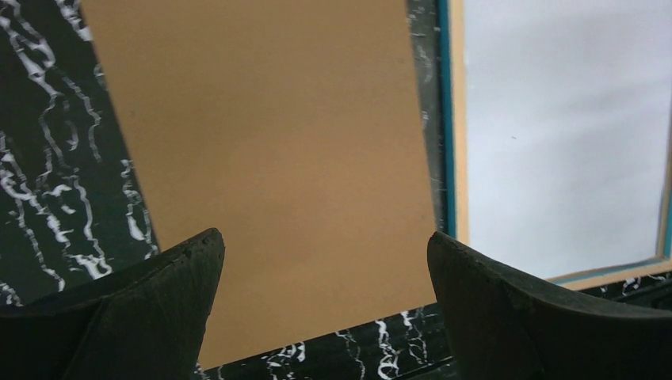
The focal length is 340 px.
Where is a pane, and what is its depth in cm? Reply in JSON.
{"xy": [570, 58], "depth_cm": 40.3}
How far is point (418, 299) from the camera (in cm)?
42.6
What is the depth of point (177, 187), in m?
0.35
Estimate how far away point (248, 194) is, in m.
0.36
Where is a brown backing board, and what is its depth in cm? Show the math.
Position in the image: (262, 87)
Endpoints: (142, 186), (417, 106)
Size in the image = sqrt((417 - 142)^2 + (186 - 106)^2) = 286 px
True size ≈ 29.9 cm
Depth = focal length * true size / size in the image = 340 * 29.9 / 286 = 35.5 cm
